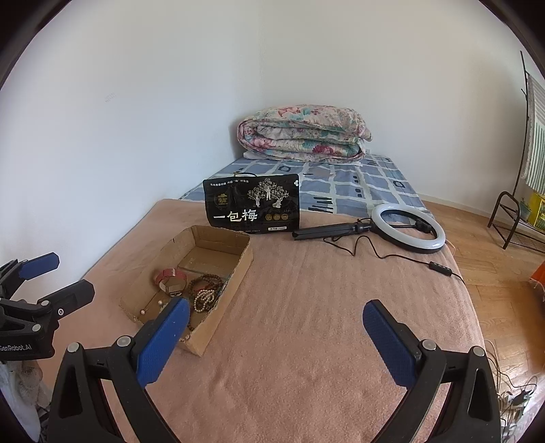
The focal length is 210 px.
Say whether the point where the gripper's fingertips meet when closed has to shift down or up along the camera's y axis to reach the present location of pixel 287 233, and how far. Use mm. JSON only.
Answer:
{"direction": "up", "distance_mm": 45}

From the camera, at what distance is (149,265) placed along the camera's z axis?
14.17 inches

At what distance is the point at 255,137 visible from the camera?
3.594 feet

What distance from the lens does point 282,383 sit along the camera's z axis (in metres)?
0.24

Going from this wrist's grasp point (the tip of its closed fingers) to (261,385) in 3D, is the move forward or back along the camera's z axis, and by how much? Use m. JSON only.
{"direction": "forward", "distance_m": 0.112}

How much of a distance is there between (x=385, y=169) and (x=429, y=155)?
0.65 m

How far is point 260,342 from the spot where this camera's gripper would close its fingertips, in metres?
0.22

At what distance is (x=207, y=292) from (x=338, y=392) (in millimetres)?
280

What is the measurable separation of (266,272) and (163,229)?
35.9 cm

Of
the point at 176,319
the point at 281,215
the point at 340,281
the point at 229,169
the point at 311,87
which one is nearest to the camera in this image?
the point at 176,319

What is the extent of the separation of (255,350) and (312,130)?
3.502 feet

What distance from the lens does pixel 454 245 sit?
962mm

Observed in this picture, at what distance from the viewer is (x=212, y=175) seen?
1.02 metres

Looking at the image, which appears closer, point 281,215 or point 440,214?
point 281,215

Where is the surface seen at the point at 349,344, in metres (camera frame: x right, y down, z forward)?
(0.119, 0.170, 0.287)

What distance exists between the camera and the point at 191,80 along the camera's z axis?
67.1cm

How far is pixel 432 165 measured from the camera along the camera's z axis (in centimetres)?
127.2

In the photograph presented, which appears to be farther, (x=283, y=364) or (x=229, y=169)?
(x=229, y=169)

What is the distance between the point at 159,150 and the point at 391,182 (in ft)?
3.40

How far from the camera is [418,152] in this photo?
126.7 centimetres

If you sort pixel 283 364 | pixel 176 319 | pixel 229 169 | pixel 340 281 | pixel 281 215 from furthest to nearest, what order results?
pixel 229 169, pixel 281 215, pixel 340 281, pixel 283 364, pixel 176 319

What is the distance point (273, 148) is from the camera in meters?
1.11

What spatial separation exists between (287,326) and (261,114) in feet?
3.54

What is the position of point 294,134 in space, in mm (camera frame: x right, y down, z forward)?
(109, -559, 1051)

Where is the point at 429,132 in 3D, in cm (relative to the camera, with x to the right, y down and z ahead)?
(119.8, -81.0, 114.3)

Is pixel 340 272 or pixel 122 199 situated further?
pixel 122 199

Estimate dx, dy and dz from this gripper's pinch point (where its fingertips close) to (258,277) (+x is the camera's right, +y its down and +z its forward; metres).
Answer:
(-0.034, 0.046, 0.288)
